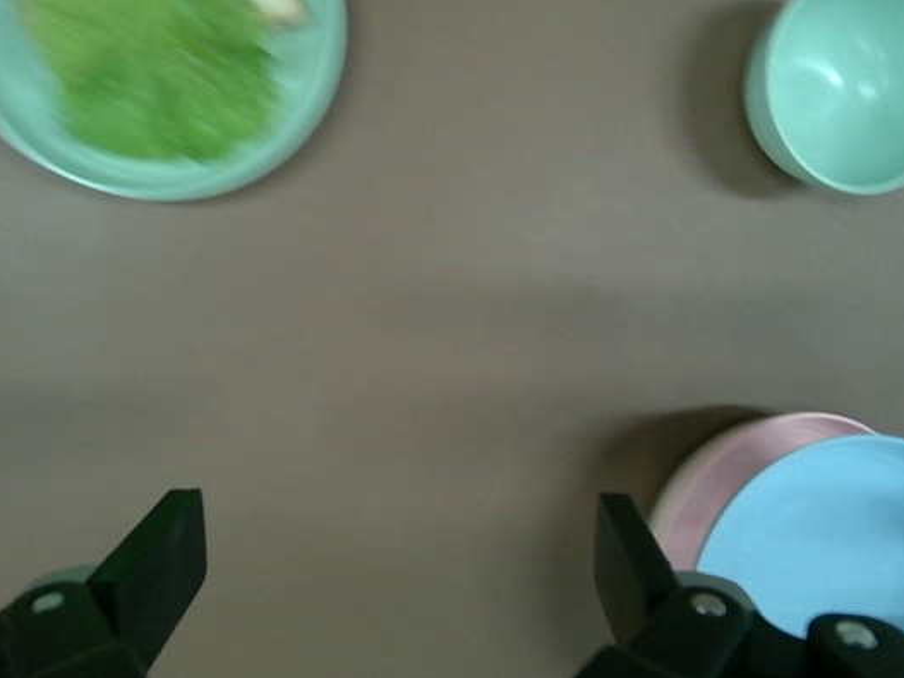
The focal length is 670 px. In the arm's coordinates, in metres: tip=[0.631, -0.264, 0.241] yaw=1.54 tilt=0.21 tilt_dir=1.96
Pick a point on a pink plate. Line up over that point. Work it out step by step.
Pink plate: pixel (712, 478)
Going straight down, the gripper lands at: (348, 384)
Error right in the image ≈ 0.210 m
Error up in the image ≈ -0.060 m
Image right, in the arm's axes = (cos(yaw), sin(yaw)) = (cos(1.54), sin(1.54)) = (0.031, 1.000)
Image up, in the arm's axes = (-sin(yaw), cos(yaw)) = (-1.000, 0.031)
Move = error right × image right + error up × image up = 0.210 × (0.031, 1.000) + (-0.060) × (-1.000, 0.031) = (0.067, 0.208) m
Goal = tip + move = (0.631, -0.264) + (0.067, 0.208) = (0.698, -0.056) m
Distance to move = √(0.067² + 0.208²) = 0.219 m
Lined up already (within 0.02 m)? 0.219 ≥ 0.02, so no
